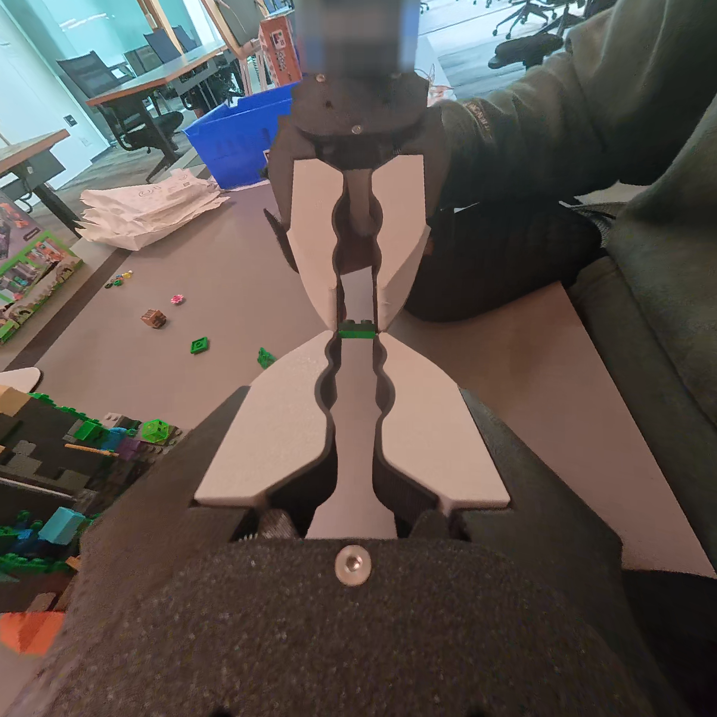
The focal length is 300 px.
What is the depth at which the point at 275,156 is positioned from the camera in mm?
158

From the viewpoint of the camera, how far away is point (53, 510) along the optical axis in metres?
0.203

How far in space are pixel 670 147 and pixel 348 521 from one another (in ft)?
1.197

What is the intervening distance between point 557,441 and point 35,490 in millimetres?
327

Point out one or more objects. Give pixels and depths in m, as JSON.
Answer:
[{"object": "grey worktop", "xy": [217, 295], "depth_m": 0.358}]

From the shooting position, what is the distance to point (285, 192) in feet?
0.498

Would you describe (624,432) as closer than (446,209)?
Yes

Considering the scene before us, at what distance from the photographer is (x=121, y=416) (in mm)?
248

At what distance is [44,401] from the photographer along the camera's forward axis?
203 mm

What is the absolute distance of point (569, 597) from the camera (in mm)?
49

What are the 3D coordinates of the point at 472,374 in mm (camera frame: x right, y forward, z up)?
(82, 218, -12)

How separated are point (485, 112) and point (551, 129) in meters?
0.059

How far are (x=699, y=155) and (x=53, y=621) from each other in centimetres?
42.3

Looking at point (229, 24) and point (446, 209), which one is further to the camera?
point (229, 24)

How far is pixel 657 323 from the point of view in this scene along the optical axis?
170mm

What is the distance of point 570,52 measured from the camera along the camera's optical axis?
0.249 m

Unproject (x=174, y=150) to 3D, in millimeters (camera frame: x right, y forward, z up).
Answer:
(-1782, 2921, 2018)
